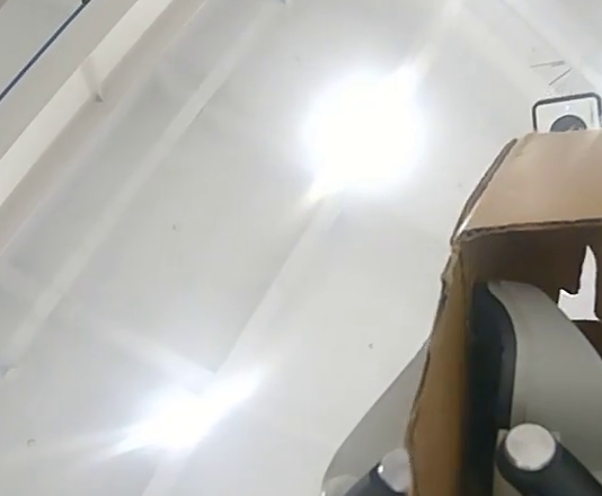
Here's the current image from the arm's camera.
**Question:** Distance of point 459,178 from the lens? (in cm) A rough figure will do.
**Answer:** 422 centimetres.

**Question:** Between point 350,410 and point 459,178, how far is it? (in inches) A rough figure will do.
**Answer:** 78 inches.

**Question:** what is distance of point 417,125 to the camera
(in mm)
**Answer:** 4313 millimetres.

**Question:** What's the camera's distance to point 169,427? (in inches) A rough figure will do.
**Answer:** 160 inches.

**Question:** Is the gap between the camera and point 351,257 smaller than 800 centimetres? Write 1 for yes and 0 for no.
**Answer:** 1

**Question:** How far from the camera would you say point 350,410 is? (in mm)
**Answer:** 3977 millimetres.

